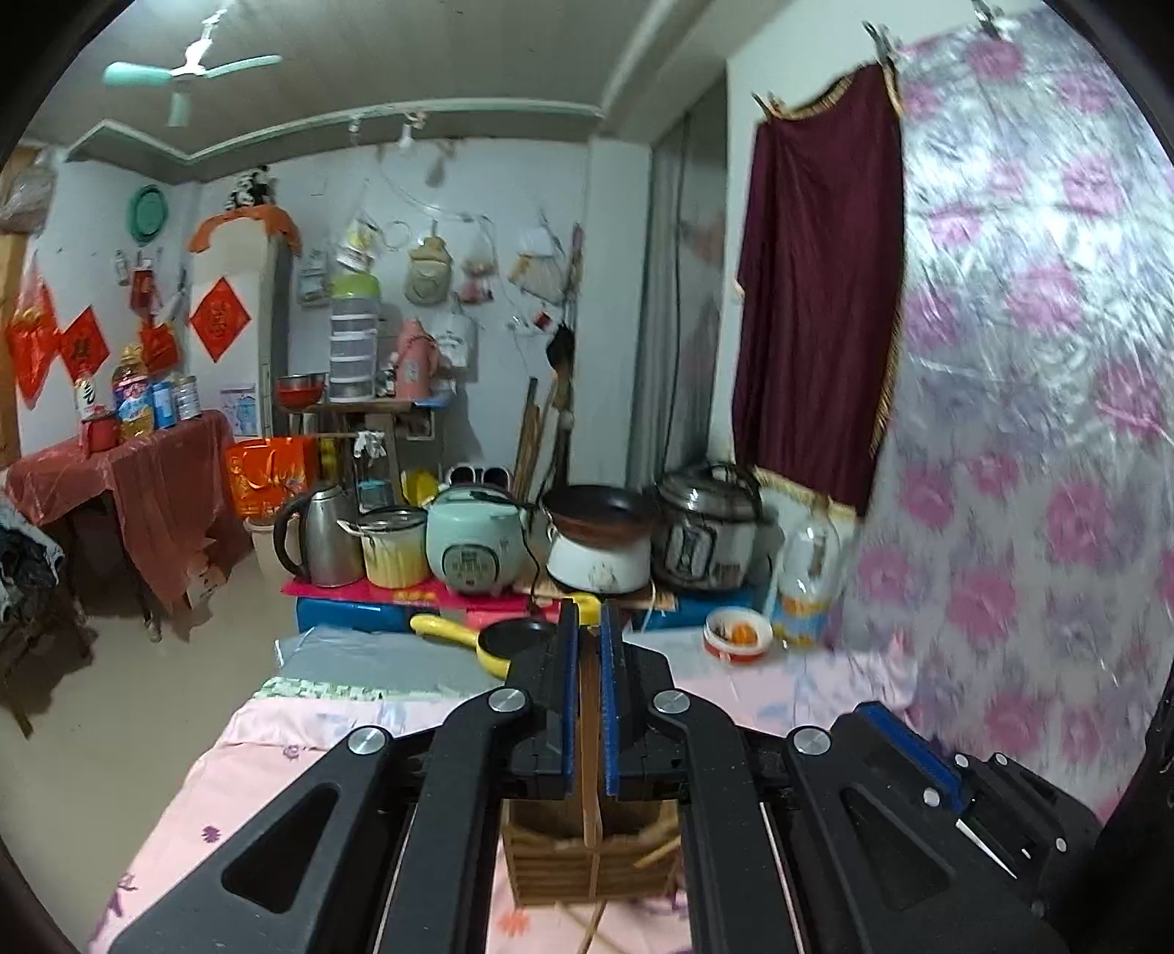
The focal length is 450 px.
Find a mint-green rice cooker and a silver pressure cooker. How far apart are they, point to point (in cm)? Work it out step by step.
Mint-green rice cooker: pixel (470, 544), depth ≈ 86.0 cm
Silver pressure cooker: pixel (705, 525), depth ≈ 91.6 cm
Difference across the image ≈ 47.4 cm
Depth difference = 91.6 - 86.0 = 5.6 cm
Total distance = √(difference across the image² + depth difference²) = √(47.4² + 5.6²) = 47.7 cm
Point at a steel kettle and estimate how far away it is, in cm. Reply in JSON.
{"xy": [318, 538], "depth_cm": 85.9}
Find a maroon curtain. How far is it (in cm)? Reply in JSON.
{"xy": [815, 279], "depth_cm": 79.7}
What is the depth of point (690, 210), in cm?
195.1
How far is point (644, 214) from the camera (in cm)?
194.1
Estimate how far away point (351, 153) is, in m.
1.69
